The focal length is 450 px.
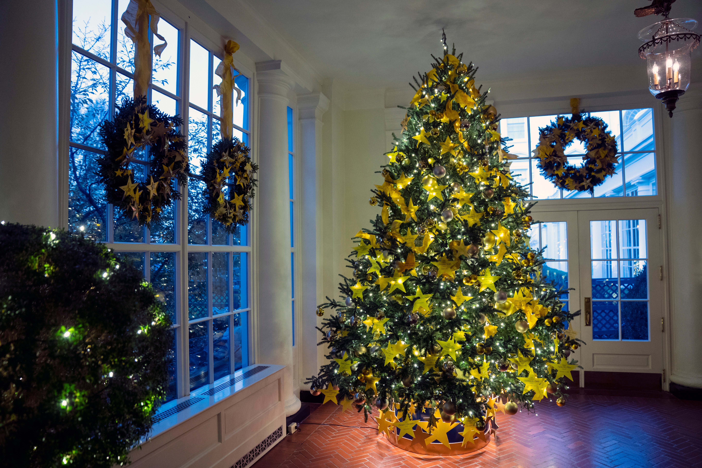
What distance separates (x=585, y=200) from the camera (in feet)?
16.4

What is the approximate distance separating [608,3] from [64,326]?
4.04 meters

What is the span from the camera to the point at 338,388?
3.32m

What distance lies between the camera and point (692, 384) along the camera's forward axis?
4457 mm

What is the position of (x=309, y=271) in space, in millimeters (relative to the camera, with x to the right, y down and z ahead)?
(-441, 397, 4754)

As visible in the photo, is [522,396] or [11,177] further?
[522,396]

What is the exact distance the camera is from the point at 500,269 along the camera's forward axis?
3.16 metres

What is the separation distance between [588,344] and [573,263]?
90cm

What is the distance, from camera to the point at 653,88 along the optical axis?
2.10 meters

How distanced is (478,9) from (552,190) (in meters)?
2.42

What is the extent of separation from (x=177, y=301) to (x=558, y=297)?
10.7 feet

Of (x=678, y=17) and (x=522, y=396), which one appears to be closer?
(x=522, y=396)

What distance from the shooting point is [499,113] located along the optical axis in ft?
17.2

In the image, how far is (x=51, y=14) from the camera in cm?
190

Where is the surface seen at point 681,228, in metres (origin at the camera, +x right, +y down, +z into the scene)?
(3.38, -0.05, 4.60)

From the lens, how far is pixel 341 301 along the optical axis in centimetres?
495

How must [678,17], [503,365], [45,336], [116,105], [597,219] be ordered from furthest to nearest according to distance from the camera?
[597,219]
[678,17]
[503,365]
[116,105]
[45,336]

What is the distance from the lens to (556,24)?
375cm

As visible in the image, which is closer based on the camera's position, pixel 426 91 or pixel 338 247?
pixel 426 91

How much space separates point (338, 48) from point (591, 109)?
9.71 feet

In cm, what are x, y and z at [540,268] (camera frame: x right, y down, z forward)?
(151, 28, 358)

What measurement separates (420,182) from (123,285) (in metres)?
2.27

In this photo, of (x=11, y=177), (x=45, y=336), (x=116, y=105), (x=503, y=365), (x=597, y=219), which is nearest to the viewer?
(x=45, y=336)
